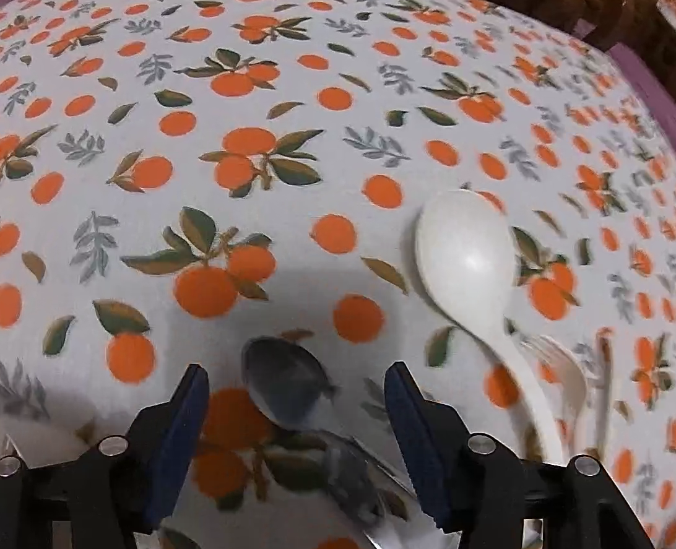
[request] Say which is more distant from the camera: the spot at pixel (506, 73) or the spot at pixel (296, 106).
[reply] spot at pixel (506, 73)
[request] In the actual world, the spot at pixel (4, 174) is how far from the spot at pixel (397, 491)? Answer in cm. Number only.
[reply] 26.5
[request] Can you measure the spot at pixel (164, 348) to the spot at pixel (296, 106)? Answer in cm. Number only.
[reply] 15.3
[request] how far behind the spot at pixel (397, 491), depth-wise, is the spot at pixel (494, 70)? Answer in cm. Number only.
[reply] 14.5
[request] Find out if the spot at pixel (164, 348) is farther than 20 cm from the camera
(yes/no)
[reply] No
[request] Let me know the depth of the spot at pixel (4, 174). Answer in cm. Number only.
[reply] 15.4
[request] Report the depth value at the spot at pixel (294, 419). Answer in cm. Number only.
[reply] 13.8
